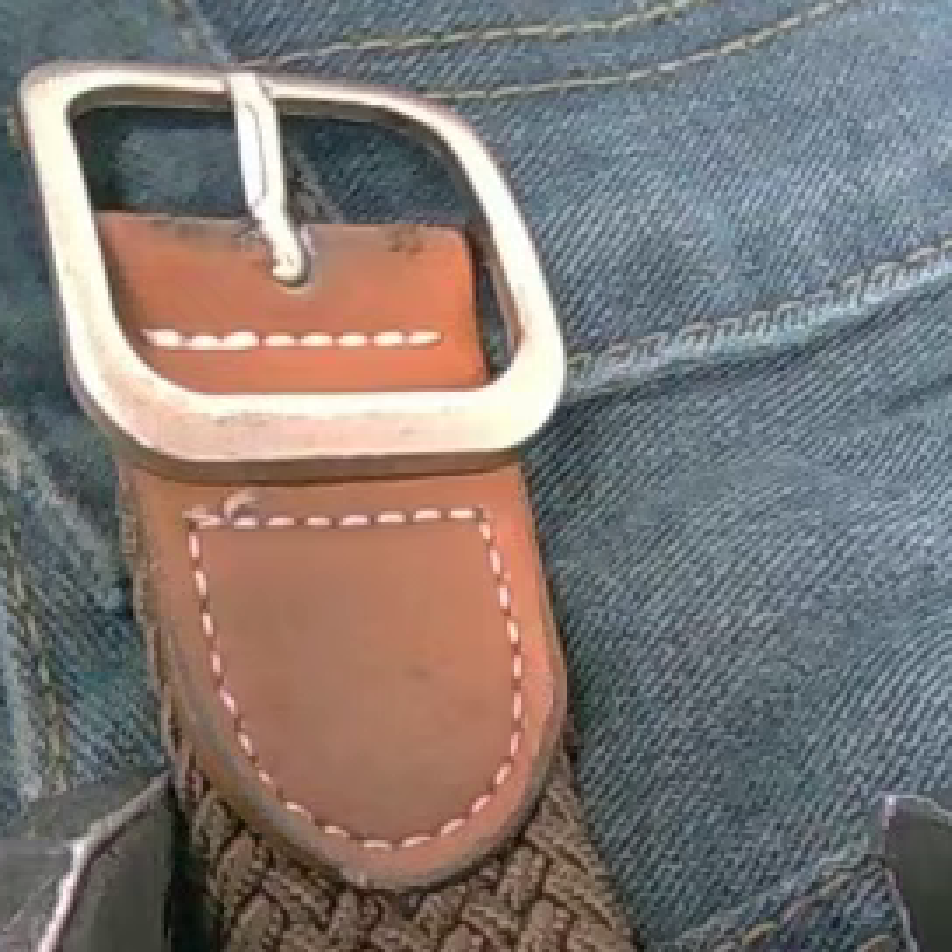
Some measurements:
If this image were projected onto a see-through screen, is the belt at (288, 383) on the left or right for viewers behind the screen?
right
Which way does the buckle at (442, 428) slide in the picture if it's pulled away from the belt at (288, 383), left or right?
right
